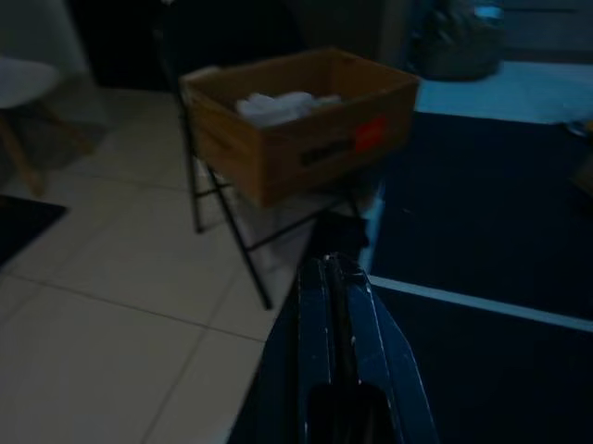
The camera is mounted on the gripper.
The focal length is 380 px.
Q: Width across the box, please. Give it in millimetres. A rough figure will do.
A: 494 mm
